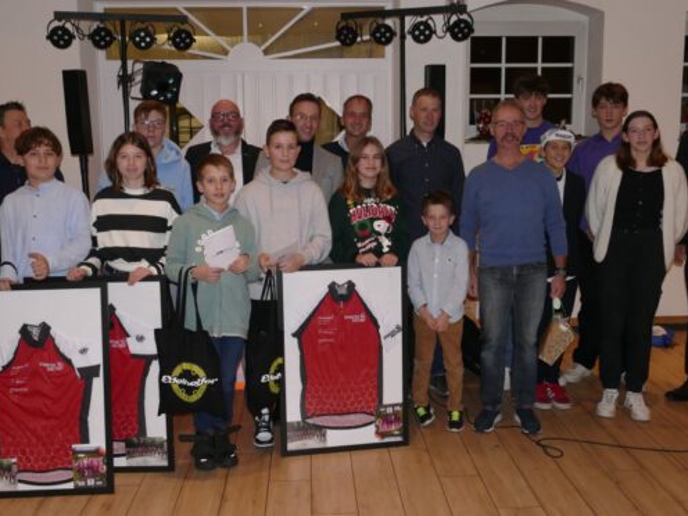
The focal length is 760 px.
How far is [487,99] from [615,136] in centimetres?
181

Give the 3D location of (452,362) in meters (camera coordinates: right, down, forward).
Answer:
(0.54, 0.52, 3.77)

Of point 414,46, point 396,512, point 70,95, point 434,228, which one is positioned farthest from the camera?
point 414,46

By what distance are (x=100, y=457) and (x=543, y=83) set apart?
3.06 m

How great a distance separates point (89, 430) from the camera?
3150 millimetres

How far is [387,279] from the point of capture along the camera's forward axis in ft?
11.5

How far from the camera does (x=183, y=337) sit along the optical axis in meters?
3.18

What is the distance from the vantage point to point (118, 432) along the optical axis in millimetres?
3301

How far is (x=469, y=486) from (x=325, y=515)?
2.14ft

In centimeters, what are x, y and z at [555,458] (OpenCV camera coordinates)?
(97, 92, 347)

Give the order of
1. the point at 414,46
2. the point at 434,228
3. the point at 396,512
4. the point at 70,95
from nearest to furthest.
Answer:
1. the point at 396,512
2. the point at 434,228
3. the point at 70,95
4. the point at 414,46

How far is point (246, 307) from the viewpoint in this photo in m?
3.38

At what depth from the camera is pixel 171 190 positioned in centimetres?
346

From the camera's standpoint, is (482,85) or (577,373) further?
(482,85)

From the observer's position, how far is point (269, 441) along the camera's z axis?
3.59 meters

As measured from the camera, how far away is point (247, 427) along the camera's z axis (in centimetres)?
394

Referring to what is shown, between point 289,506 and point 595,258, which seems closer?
point 289,506

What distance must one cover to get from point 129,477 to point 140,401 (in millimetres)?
337

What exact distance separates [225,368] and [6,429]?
928 mm

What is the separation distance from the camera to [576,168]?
4413 millimetres

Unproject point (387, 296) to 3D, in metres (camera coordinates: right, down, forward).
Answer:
(0.20, 0.18, 3.51)

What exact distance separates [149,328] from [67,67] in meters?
2.87
